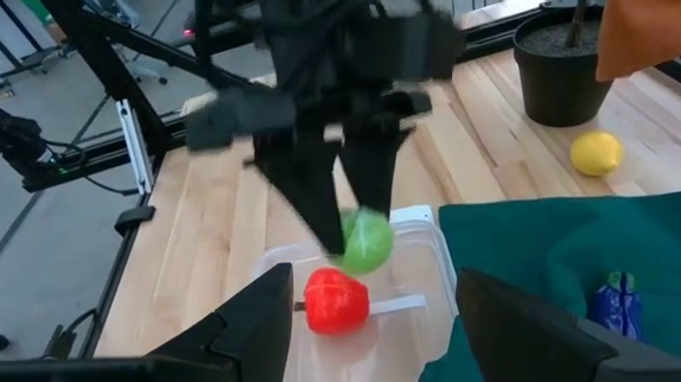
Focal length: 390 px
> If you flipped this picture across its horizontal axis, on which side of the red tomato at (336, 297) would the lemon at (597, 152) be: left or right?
right
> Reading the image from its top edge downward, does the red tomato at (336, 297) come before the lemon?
no
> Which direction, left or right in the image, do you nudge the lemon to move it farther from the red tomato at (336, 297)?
right
